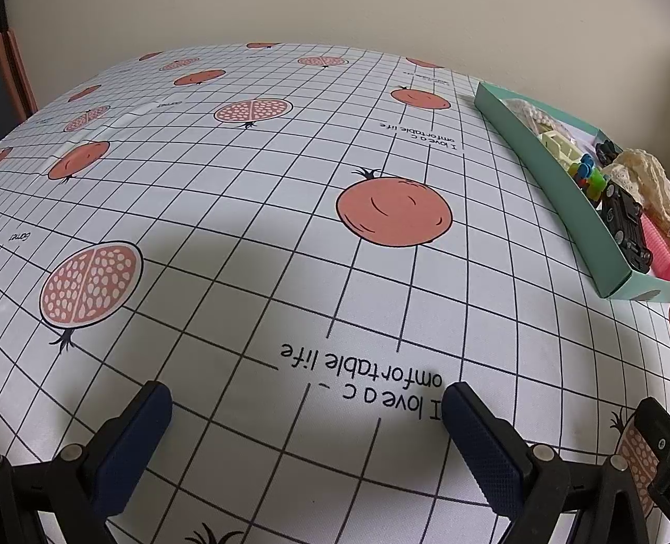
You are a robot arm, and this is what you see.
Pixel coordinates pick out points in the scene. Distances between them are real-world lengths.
Q: Compute the norm of the vector from pixel [206, 107] to pixel [443, 287].
A: 276 mm
Q: Please give distance of pixel [246, 361] from pixel [225, 299].
A: 31 mm
Q: Am I right that pixel [541, 292] is closer to the camera than pixel [147, 130], or not?
A: Yes
Q: Work out how far pixel [246, 361] is from the camera's viewpoint.
A: 117 mm
